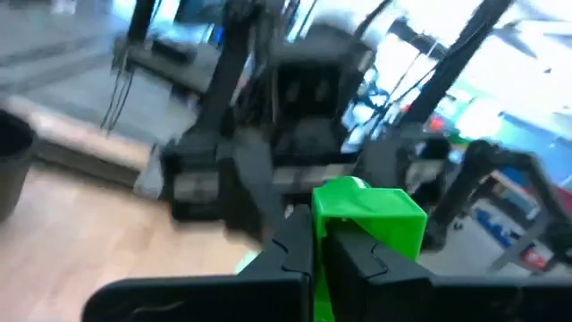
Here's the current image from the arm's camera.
The scene depth at pixel (24, 273) is 0.4 metres.
Straight-line distance, pixel (15, 207) to pixel (33, 43): 3.2 metres.
The distance from the camera to pixel (354, 79) is 0.2 metres.
